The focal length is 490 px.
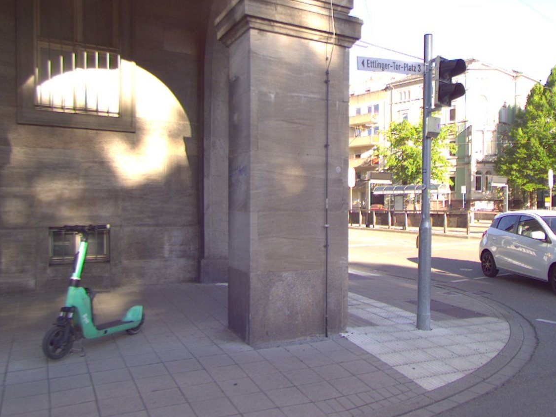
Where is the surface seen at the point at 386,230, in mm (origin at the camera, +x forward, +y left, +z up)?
(25745, -5842, -1123)

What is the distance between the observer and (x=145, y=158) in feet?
26.2

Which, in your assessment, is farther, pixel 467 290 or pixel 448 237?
pixel 448 237

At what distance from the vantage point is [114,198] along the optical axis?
7.82 metres

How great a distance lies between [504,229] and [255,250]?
7264 mm

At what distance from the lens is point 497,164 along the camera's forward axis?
160ft

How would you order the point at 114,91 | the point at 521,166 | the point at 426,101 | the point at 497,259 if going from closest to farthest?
the point at 426,101
the point at 114,91
the point at 497,259
the point at 521,166

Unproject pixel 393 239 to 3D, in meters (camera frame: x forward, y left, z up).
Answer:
(20.17, -4.86, -1.25)

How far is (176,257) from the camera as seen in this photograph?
8192 millimetres

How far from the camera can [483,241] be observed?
36.1 feet

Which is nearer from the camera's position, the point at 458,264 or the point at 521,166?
the point at 458,264

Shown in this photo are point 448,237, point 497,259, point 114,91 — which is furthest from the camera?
point 448,237

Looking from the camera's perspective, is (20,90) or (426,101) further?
(20,90)

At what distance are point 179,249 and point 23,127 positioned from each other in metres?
2.78

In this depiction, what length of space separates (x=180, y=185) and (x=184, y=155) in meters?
0.48

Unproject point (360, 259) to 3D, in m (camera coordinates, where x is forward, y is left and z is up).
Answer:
(14.05, -2.42, -1.42)

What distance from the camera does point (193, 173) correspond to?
8317 mm

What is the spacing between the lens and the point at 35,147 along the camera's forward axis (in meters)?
7.38

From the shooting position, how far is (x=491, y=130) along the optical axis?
5437 centimetres

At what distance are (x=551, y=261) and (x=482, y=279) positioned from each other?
69.3 inches

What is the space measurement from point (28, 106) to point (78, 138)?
748 millimetres

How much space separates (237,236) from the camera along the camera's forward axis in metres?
5.41

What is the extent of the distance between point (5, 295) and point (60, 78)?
3.06 m
